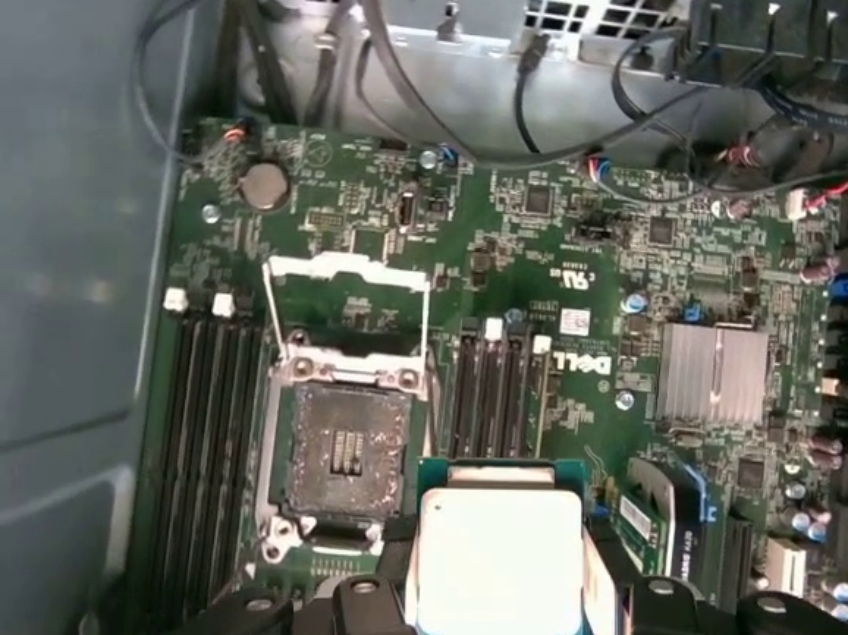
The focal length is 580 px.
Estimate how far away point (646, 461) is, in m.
0.22
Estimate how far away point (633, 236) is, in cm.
26.7
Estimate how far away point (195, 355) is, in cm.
25.5
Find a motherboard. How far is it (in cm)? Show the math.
Position in the image: (383, 304)
Edge pixels: (151, 375), (822, 359)
Size in pixels = √((822 - 151)² + (375 - 359)²) = 671 px
Physical size ≈ 30.4 cm
Depth = focal length × physical size / size in pixels = 580 × 30.4 / 671 = 26.3 cm
